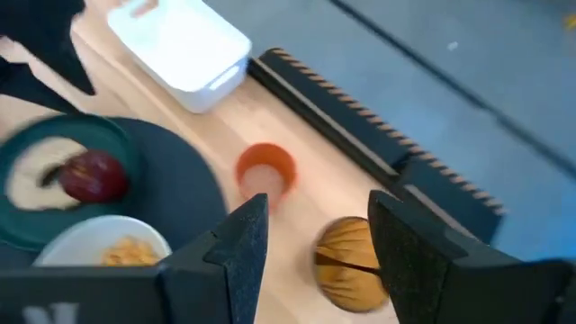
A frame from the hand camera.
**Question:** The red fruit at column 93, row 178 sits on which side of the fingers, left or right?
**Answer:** left

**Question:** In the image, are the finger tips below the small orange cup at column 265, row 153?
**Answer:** yes

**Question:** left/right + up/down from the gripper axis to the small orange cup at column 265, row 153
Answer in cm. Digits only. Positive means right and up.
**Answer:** [-4.1, -7.7]

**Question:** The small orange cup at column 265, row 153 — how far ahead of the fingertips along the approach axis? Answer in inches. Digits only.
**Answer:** 11.3

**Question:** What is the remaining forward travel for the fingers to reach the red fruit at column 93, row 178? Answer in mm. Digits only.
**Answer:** 228

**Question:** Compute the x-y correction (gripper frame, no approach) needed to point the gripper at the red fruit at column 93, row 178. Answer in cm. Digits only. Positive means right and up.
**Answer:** [-24.8, -9.0]

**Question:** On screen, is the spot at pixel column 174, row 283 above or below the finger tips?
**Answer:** below

